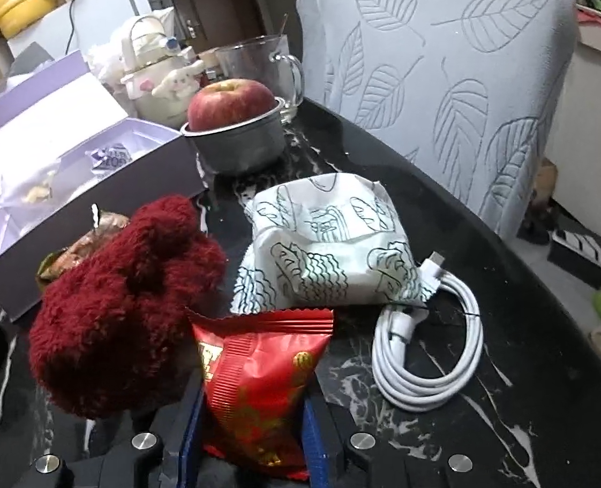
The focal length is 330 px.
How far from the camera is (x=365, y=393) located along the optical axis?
0.131 meters

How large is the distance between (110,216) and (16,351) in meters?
0.138

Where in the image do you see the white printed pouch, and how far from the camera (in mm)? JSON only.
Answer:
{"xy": [330, 252], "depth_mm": 149}

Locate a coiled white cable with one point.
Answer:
[427, 348]

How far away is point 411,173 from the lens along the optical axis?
0.262 metres

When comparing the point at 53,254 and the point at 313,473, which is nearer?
the point at 313,473

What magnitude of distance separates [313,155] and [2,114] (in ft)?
1.838

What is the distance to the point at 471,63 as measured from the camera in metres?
0.300

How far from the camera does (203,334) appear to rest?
0.358ft

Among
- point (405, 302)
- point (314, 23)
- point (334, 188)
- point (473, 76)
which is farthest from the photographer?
point (314, 23)

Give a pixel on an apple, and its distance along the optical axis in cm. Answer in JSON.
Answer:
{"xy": [231, 105], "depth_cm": 24.5}

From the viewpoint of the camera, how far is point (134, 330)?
0.102 m

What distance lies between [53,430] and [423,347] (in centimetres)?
20.7

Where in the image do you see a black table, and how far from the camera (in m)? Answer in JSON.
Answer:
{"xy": [528, 353], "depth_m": 0.129}

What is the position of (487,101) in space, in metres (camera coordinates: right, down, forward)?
(0.205, -0.159, 0.293)

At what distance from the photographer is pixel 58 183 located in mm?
360

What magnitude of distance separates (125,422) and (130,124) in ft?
1.311

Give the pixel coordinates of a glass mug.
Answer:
(261, 67)

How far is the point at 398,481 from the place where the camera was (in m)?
0.059

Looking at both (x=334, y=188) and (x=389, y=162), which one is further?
(x=389, y=162)

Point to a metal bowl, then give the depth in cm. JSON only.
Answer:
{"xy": [245, 145], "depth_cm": 26.3}

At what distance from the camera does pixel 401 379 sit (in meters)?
0.123

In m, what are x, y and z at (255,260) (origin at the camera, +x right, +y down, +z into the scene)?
(-0.019, 0.007, 0.139)
